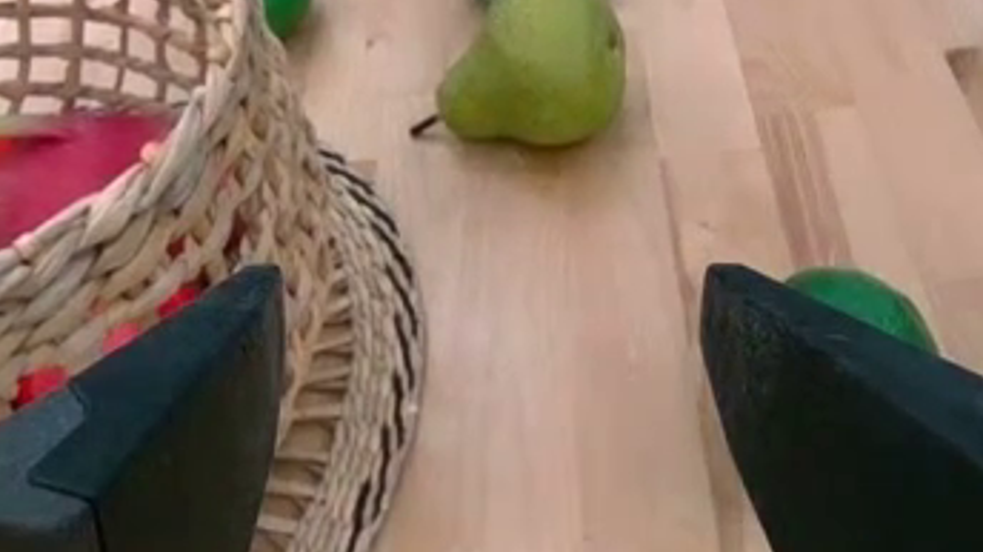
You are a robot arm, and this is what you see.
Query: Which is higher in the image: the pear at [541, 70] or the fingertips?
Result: the pear at [541, 70]
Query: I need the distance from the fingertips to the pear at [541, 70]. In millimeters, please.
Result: 317 millimeters
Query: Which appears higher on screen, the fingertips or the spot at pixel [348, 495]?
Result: the fingertips
